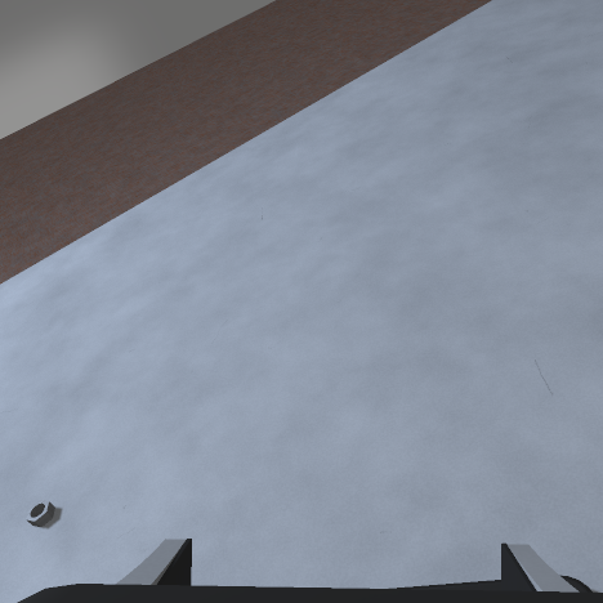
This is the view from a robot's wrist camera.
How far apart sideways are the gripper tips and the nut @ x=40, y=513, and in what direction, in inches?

left: 5.3 in

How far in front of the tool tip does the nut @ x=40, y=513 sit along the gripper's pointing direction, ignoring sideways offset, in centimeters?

about 12.4 cm

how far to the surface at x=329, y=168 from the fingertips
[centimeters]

about 34.3 cm

